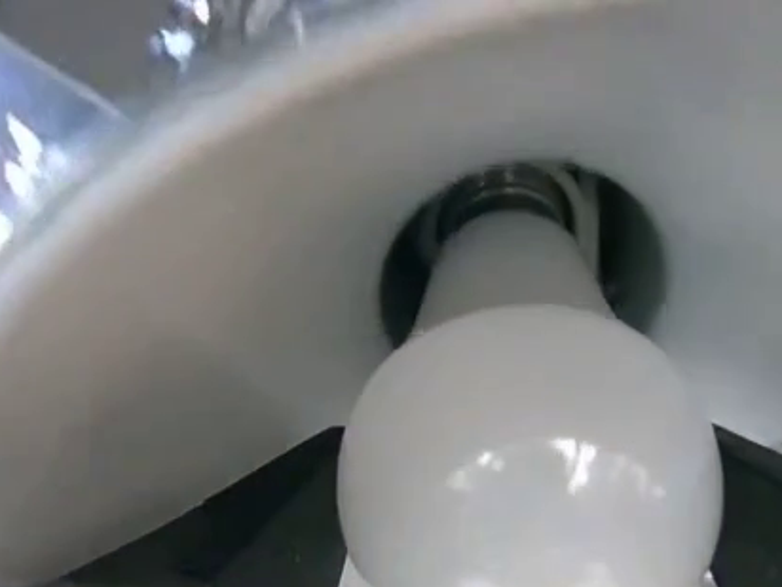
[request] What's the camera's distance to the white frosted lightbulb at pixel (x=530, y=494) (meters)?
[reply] 0.081
